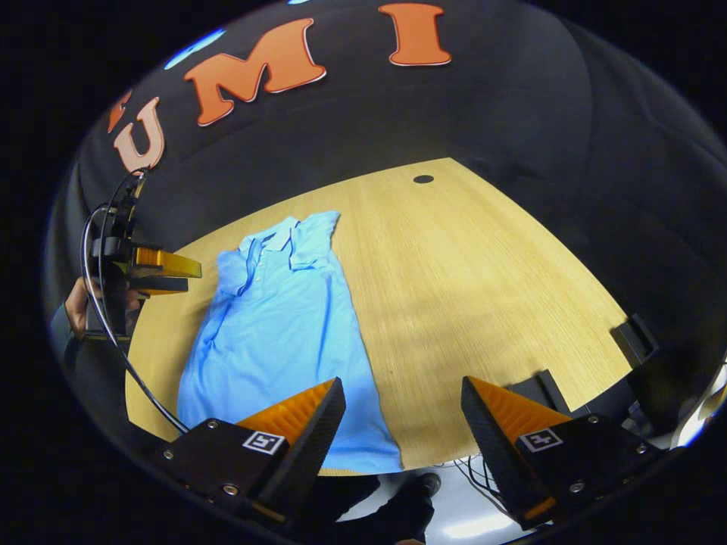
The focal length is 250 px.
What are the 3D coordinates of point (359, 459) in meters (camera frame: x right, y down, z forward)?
(-0.015, 0.223, 0.187)

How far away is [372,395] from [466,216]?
37.9 cm

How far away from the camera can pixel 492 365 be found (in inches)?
8.97

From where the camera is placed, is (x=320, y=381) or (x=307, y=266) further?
(x=307, y=266)

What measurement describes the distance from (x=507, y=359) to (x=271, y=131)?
712 millimetres

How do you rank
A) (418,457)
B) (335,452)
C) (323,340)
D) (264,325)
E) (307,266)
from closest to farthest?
1. (418,457)
2. (335,452)
3. (323,340)
4. (264,325)
5. (307,266)

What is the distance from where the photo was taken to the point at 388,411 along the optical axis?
0.228 metres

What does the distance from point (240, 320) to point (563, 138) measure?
88.5 cm

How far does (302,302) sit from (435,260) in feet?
0.723

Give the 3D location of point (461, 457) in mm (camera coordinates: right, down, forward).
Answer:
(90, 215, 165)

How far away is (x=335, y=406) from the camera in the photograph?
0.392ft

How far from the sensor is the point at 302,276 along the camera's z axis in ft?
1.344

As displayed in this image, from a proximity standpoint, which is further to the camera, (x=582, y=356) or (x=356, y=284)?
(x=356, y=284)

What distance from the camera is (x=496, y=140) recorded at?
1.765 feet

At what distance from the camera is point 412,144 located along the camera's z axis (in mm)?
593

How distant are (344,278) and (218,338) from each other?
25.8 centimetres

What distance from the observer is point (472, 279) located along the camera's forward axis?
31.9 centimetres

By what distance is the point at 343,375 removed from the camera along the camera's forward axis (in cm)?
27.1

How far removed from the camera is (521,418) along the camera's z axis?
0.239 ft

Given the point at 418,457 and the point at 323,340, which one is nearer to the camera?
the point at 418,457

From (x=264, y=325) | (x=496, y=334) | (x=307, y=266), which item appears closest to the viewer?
(x=496, y=334)

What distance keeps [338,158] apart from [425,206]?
12.31 inches

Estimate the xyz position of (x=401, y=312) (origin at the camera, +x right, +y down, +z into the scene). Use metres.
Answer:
(0.050, 0.060, 0.317)
